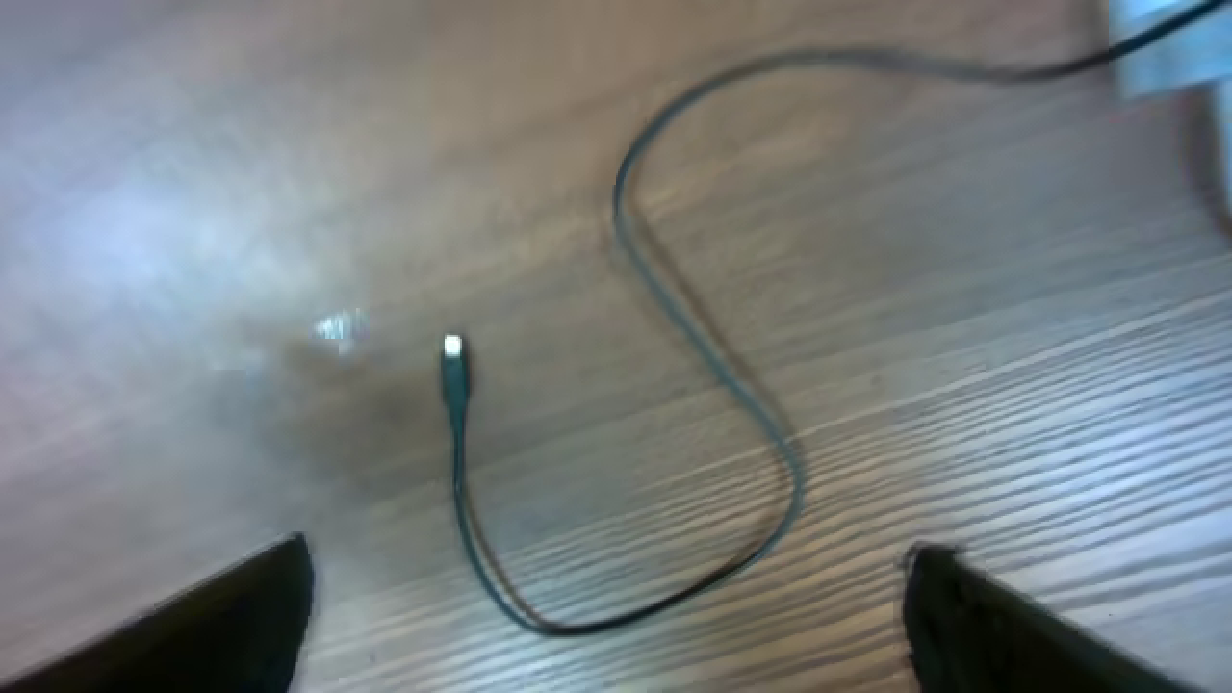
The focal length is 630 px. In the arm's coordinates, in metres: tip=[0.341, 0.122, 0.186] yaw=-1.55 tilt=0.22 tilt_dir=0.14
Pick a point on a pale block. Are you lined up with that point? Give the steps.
Pale block: at (1165, 47)
Spot straight below the gripper: (623, 329)
Error right in the picture ≈ 0.211 m
Error up in the picture ≈ 0.118 m
Picture right, in the arm's axes = (cos(yaw), sin(yaw)) = (cos(-1.55), sin(-1.55)) = (0.021, -1.000)
Picture up, in the arm's axes = (-sin(yaw), cos(yaw)) = (1.000, 0.021)
Move = error right * picture right + error up * picture up = 0.211 * (0.021, -1.000) + 0.118 * (1.000, 0.021) = (0.122, -0.209) m
Goal = tip + move = (0.341, 0.122) + (0.122, -0.209) = (0.463, -0.087) m
Length of the move = sqrt(0.122^2 + (-0.209)^2) = 0.242 m
Lined up (within 0.02 m)? 0.242 >= 0.02, so no
